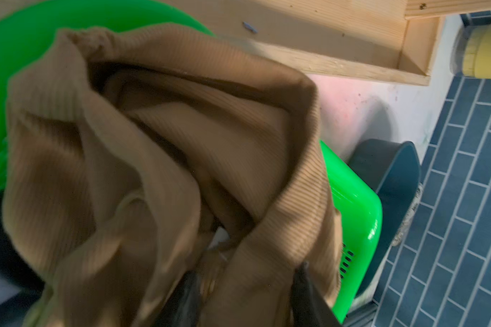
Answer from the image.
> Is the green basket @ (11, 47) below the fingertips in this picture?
no
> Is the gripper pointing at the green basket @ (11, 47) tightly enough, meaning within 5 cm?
no
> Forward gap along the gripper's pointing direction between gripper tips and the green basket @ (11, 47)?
1 in
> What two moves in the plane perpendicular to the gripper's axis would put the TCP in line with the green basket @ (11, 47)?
3 in to the left; 3 in up
